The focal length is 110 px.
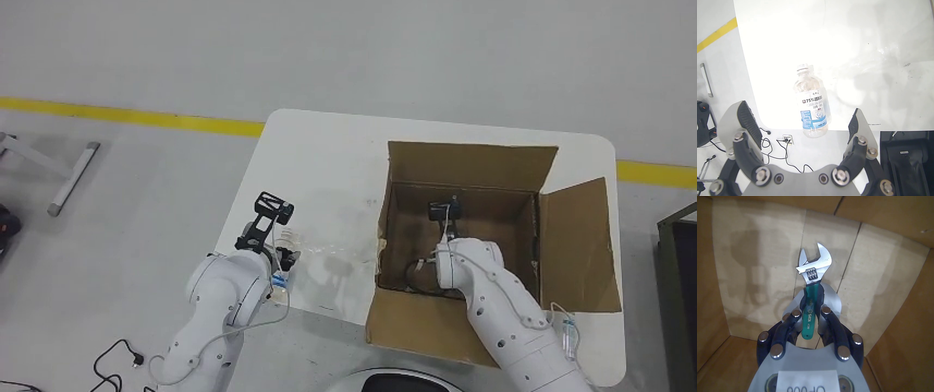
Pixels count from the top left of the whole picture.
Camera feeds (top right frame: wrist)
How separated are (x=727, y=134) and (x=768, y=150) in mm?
1351

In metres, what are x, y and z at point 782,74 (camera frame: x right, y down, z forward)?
(-0.098, -0.070, 0.308)

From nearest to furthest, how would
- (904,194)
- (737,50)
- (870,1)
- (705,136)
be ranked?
(870,1), (904,194), (737,50), (705,136)

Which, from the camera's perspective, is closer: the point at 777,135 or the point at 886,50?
the point at 886,50

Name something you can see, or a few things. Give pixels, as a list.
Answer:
- clear bottle (812, 103)

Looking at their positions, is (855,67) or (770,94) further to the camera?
(770,94)

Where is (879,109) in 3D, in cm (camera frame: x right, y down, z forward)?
(15.2, 2.7, 26.3)

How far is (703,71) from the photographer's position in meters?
1.270

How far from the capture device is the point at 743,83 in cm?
115.1

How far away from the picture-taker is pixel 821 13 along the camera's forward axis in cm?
25.3

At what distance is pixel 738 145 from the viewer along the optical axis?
6.9 centimetres

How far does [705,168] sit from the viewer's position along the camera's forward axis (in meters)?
1.676

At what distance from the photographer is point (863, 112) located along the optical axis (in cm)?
27.4

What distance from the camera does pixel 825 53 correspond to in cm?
26.9

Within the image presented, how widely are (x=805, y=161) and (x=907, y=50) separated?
1.182 metres

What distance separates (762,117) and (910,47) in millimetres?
442

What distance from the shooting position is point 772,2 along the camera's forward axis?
27.5 cm

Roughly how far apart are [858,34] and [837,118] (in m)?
0.201
